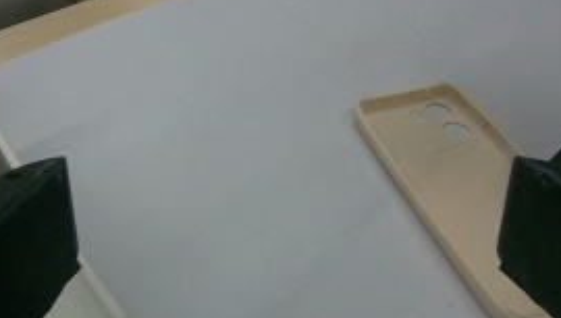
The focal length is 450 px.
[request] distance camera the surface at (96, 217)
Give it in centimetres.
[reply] The camera is 25.1 cm from the surface at (96, 217).
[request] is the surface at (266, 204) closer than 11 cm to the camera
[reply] No
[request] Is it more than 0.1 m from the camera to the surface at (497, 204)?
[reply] Yes
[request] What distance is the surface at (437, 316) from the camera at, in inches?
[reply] The surface at (437, 316) sits about 8.7 in away.
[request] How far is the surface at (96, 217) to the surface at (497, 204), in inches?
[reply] It's about 9.1 in.
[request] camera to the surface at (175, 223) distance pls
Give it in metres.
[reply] The depth is 0.251 m.
